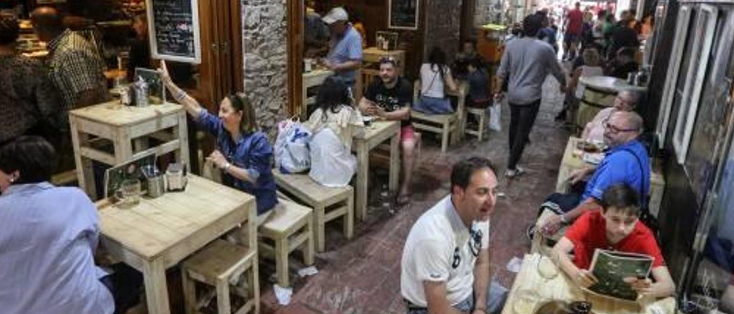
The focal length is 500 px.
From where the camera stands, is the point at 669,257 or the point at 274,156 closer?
the point at 669,257

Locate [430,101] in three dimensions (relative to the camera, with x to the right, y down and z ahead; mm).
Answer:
(863, -754, 6792)

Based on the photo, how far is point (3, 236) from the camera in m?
2.12

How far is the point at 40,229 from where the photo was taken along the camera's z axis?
7.05 ft

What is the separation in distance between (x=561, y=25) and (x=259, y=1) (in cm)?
2066

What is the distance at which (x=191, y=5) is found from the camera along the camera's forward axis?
429 centimetres

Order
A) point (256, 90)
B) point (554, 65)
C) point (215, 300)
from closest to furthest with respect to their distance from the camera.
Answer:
point (215, 300), point (256, 90), point (554, 65)

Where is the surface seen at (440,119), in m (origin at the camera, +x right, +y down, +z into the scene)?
(0.99, -0.50, 6.72)

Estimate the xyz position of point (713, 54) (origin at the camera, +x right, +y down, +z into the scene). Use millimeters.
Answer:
(2463, -727, 3513)

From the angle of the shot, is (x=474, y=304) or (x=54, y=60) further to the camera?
(x=54, y=60)

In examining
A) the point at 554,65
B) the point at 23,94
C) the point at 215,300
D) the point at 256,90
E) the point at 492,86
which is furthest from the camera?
the point at 492,86

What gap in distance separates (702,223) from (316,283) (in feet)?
8.31

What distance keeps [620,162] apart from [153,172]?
9.81ft

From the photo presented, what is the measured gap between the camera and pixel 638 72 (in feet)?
24.0

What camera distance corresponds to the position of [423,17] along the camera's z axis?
28.6 feet

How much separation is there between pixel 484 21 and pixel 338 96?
350 inches

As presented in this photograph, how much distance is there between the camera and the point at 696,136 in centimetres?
340

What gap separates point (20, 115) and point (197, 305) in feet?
7.66

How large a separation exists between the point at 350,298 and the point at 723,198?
7.81 feet

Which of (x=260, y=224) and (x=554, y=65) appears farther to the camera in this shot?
(x=554, y=65)

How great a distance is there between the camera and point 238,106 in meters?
3.51

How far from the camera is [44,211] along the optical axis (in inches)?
85.6

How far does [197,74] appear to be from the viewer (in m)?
4.67
